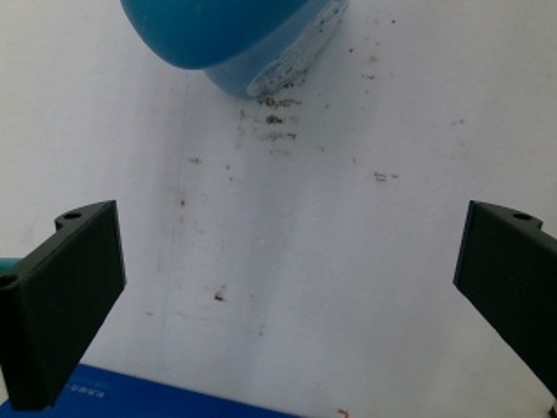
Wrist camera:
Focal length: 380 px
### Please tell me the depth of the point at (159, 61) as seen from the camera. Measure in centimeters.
24.6 centimeters

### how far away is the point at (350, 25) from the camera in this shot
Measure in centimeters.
23.7 centimeters

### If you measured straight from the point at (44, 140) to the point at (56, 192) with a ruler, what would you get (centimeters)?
3.8 centimeters

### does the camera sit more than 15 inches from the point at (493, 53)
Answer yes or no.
No

